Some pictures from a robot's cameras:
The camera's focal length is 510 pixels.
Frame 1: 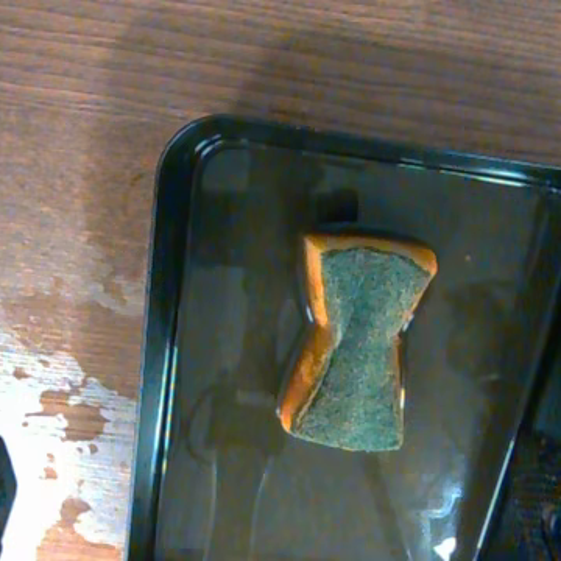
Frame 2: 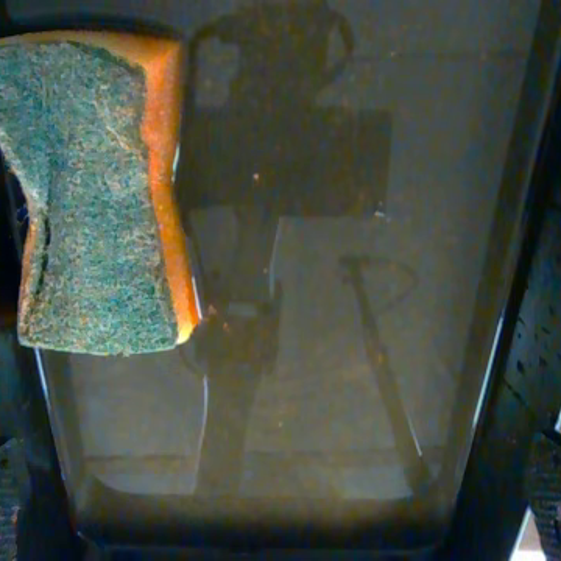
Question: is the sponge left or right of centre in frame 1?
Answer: Right

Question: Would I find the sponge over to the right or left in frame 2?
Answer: Left

